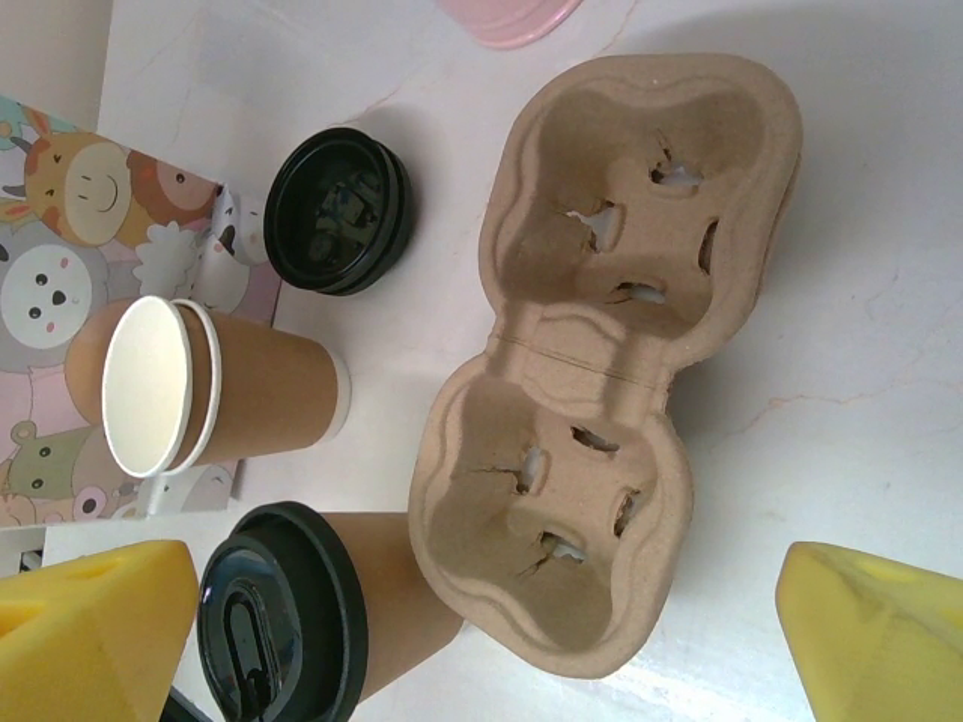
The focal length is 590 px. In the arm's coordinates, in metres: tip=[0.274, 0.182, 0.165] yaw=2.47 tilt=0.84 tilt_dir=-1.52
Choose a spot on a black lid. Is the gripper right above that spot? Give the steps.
Black lid: pixel (339, 217)
Going straight down, the gripper lands at: (692, 510)
Offset right in the picture: about -0.201 m
Offset up in the picture: about 0.143 m
Picture right, in the arm's axes = (cos(yaw), sin(yaw)) = (cos(2.47), sin(2.47)) = (-0.783, 0.622)
Picture up, in the arm's axes = (-sin(yaw), cos(yaw)) = (-0.622, -0.783)
Move = offset right * picture right + offset up * picture up = -0.201 * (-0.783, 0.622) + 0.143 * (-0.622, -0.783) = (0.068, -0.237) m
Goal = tip + move = (0.274, 0.182) + (0.068, -0.237) = (0.342, -0.055) m
Length of the move = sqrt(0.068^2 + (-0.237)^2) = 0.247 m
Lined up (within 0.02 m)? 0.247 >= 0.02, so no
